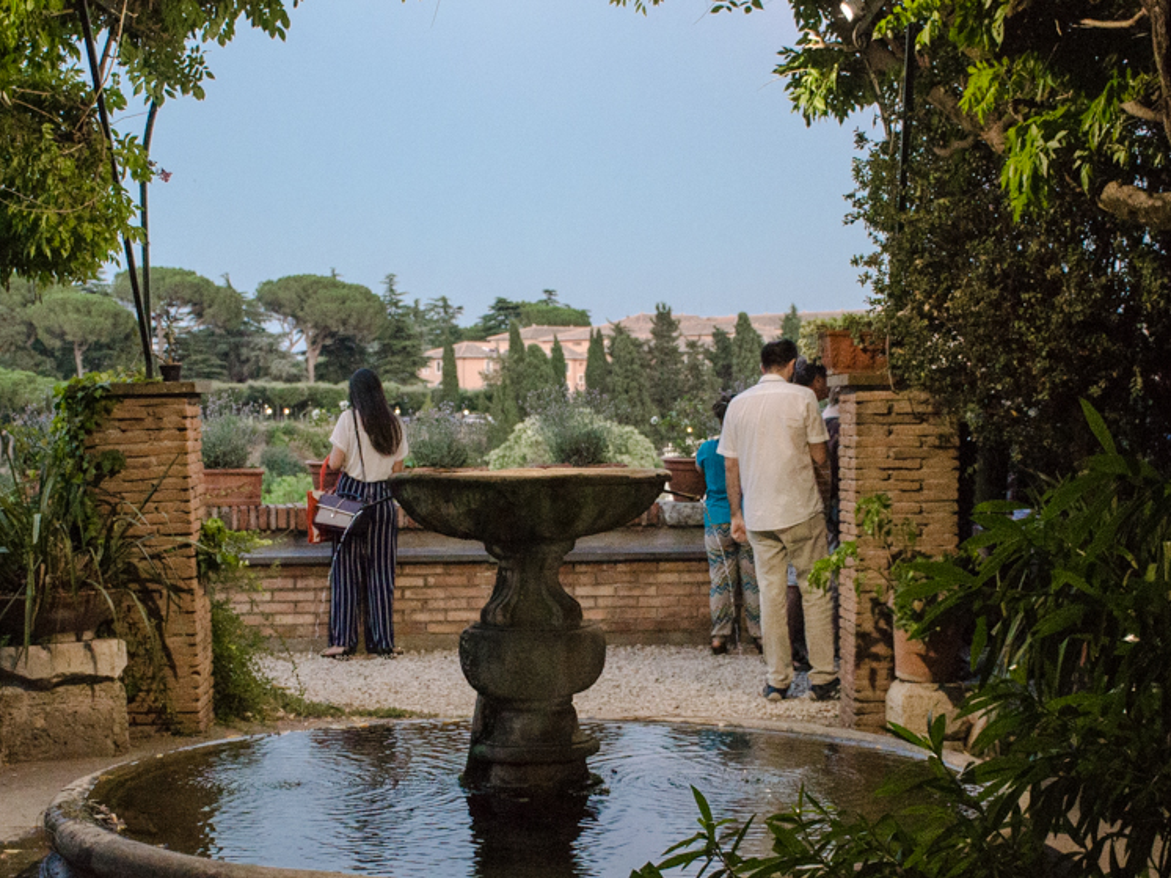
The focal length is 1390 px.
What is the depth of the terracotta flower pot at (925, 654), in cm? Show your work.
Opposite edges: (893, 651), (962, 651)
Physical span ≈ 32.0 cm
Span in pixels = 962 - 893 = 69 px
Depth = focal length · physical span / span in pixels = 1390 · 32.0 / 69 = 644.6 cm
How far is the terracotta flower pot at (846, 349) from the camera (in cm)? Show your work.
Opposite edges: (820, 350), (884, 350)
Physical span ≈ 31.7 cm
Span in pixels = 884 - 820 = 64 px
Depth = focal length · physical span / span in pixels = 1390 · 31.7 / 64 = 688.5 cm
